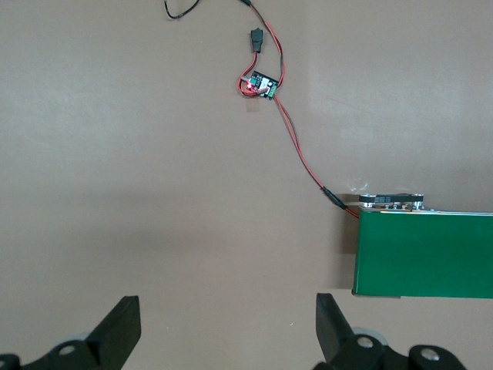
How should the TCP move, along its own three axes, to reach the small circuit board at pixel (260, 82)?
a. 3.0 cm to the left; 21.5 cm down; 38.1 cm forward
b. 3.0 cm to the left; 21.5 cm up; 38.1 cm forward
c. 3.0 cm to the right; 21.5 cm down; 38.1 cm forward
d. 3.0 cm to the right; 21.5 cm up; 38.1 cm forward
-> d
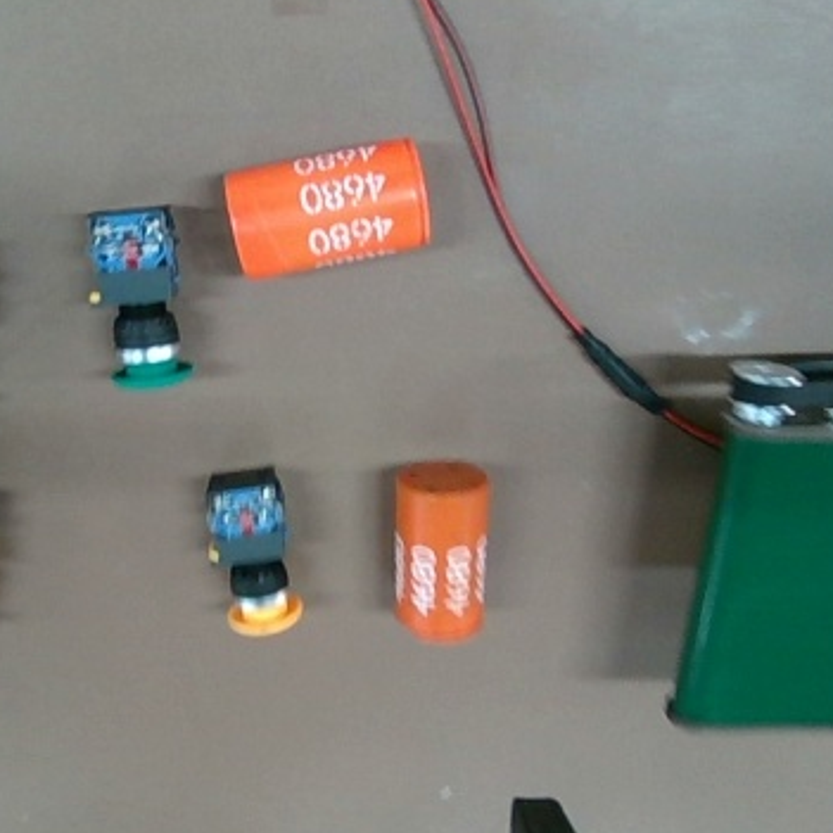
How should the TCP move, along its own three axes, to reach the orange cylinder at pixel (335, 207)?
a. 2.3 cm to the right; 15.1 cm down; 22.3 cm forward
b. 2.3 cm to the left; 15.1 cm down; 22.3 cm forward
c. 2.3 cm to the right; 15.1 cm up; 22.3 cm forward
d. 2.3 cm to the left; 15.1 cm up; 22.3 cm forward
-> c
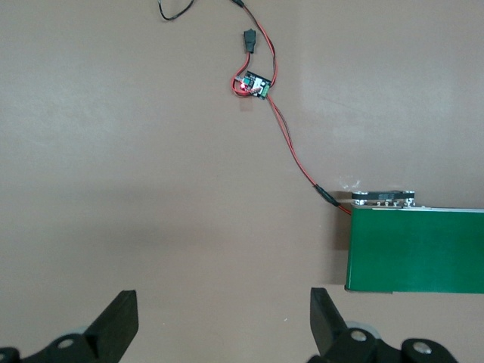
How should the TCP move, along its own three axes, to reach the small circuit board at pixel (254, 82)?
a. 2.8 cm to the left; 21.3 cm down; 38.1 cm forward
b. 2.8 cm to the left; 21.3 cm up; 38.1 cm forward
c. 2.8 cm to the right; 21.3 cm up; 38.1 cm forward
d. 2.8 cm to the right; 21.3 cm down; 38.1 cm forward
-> c
